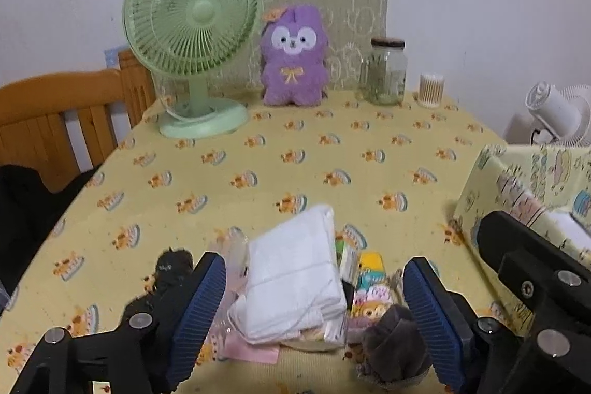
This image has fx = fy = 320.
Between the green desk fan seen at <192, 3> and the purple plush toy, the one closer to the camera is the green desk fan.
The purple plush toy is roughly 12.6cm across.
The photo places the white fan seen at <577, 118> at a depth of 61.8cm.
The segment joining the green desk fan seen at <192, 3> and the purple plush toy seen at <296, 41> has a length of 26.6cm.
